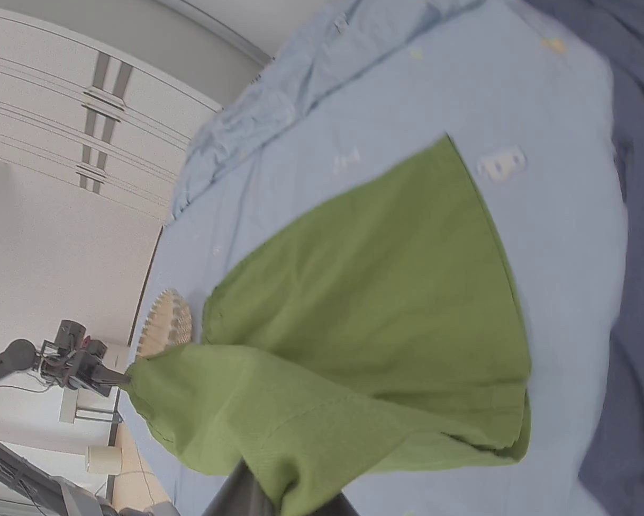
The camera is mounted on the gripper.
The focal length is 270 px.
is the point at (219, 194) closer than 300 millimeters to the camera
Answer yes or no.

no

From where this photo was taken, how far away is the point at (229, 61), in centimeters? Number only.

132.1

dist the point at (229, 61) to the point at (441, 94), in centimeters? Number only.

145.4

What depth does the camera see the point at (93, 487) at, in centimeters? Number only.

196.7

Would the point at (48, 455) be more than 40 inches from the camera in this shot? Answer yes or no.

yes

